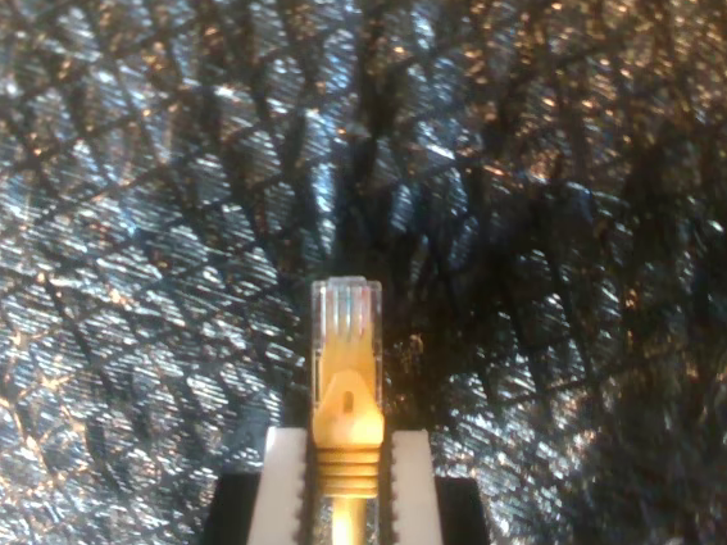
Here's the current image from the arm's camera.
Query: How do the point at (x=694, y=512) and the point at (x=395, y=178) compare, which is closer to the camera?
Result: the point at (x=395, y=178)
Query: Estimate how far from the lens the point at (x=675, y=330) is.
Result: 137 mm
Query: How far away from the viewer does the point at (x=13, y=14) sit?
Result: 114 mm
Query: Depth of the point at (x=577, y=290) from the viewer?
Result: 134 mm
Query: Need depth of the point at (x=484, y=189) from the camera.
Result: 127 mm
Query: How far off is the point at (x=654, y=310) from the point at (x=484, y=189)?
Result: 38 mm
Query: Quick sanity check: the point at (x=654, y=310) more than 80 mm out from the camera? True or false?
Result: true
